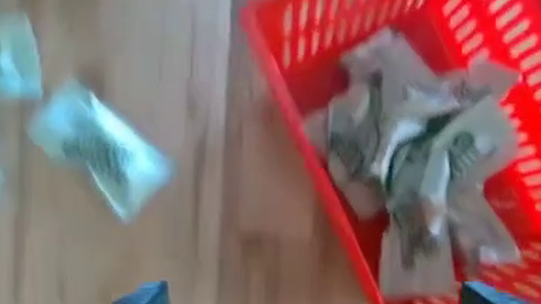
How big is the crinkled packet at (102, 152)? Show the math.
Real size ≈ 6.3 cm
Endpoints: (48, 104), (151, 195)
Size in pixels = √((151 - 48)² + (195 - 104)²) = 137 px
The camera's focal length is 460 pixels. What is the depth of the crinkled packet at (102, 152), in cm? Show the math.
Depth = focal length · real size / size in pixels = 460 · 6.3 / 137 = 21.2 cm
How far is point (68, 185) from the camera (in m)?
0.21
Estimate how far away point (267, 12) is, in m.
0.17
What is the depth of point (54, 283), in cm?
20.7
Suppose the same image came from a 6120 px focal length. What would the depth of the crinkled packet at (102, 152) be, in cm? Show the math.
Depth = focal length · real size / size in pixels = 6120 · 6.3 / 137 = 281.4 cm
